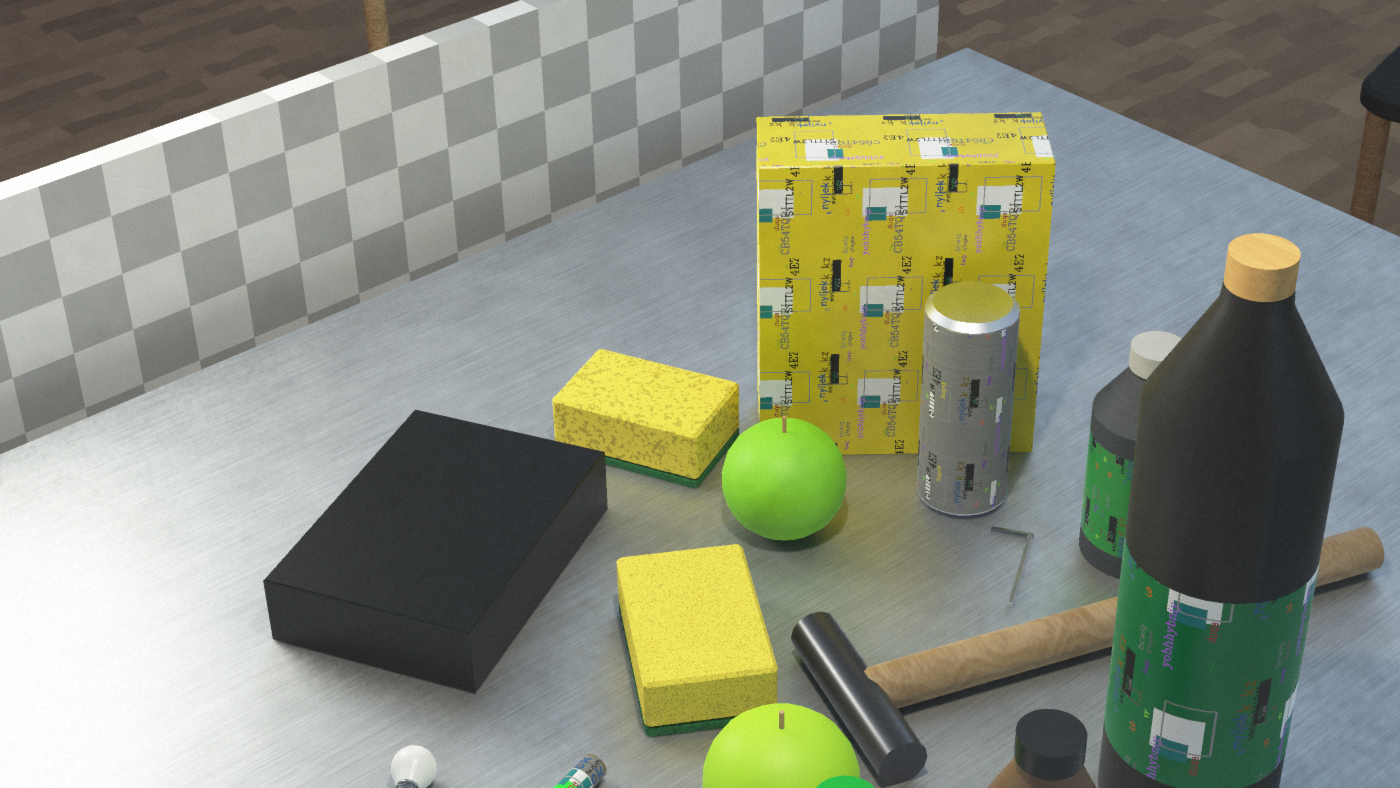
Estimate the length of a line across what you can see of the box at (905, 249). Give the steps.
Physical size ~ 20.9 cm
Edges: (905, 114), (907, 453)
Apparent size = sqrt((907 - 905)**2 + (453 - 114)**2) = 339 px
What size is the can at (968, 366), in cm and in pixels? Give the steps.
Physical size ~ 14.0 cm
Edges: (962, 516), (973, 281)
Apparent size = sqrt((973 - 962)**2 + (516 - 281)**2) = 235 px
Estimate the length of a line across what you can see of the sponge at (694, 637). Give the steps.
Physical size ~ 7.3 cm
Edges: (628, 651), (764, 623)
Apparent size = sqrt((764 - 628)**2 + (651 - 623)**2) = 139 px
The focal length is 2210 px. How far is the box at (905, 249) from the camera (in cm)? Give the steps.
Distance = focal length * physical size / apparent size = 2210 * 20.9 / 339 = 136.3 cm
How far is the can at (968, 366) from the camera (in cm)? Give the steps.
Distance = focal length * physical size / apparent size = 2210 * 14.0 / 235 = 131.7 cm
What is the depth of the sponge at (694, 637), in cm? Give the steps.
Distance = focal length * physical size / apparent size = 2210 * 7.3 / 139 = 116.1 cm
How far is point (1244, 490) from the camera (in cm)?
94.9
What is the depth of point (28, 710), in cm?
117.0
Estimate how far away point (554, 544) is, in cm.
123.7
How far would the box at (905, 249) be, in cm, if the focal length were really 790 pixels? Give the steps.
Distance = focal length * physical size / apparent size = 790 * 20.9 / 339 = 48.7 cm
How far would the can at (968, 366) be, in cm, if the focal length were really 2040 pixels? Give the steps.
Distance = focal length * physical size / apparent size = 2040 * 14.0 / 235 = 121.5 cm
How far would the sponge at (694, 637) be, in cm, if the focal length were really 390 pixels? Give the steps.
Distance = focal length * physical size / apparent size = 390 * 7.3 / 139 = 20.5 cm
